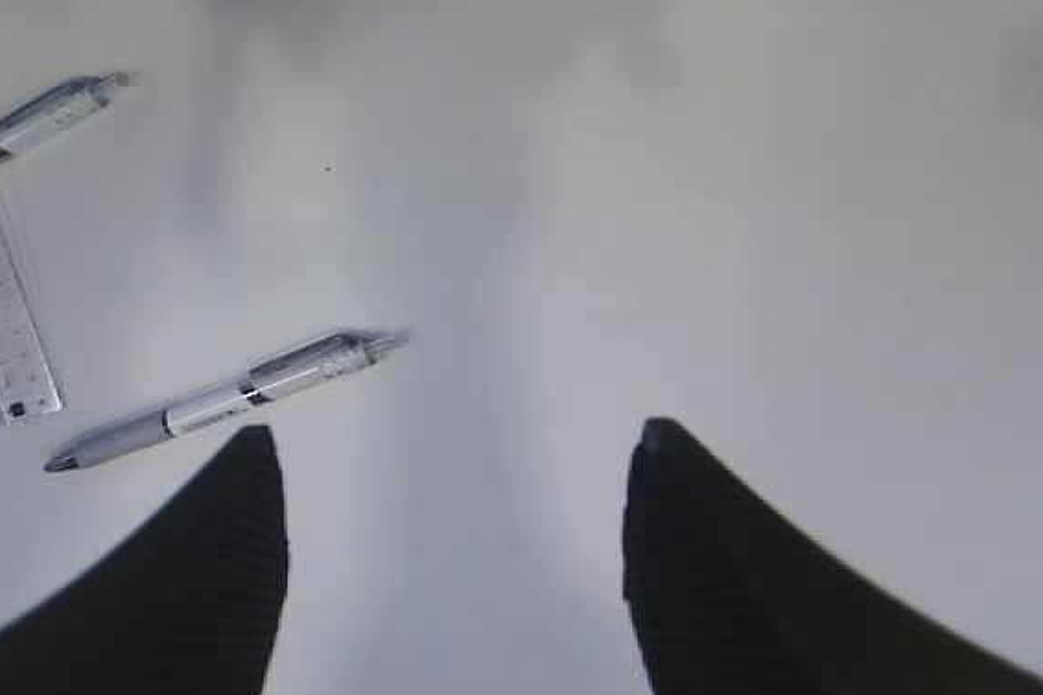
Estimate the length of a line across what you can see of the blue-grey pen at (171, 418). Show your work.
Real span ≈ 15.2 cm
Edges: (44, 467), (402, 330)
Span in pixels = √((402 − 44)² + (467 − 330)²) = 383 px
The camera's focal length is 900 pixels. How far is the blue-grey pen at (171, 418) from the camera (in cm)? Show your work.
Depth = focal length × real span ÷ span in pixels = 900 × 15.2 ÷ 383 = 35.7 cm
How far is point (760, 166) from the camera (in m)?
0.333
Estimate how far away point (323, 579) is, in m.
0.356
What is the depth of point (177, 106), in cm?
35.6
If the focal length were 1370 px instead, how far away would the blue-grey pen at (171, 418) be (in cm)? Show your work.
Depth = focal length × real span ÷ span in pixels = 1370 × 15.2 ÷ 383 = 54.4 cm
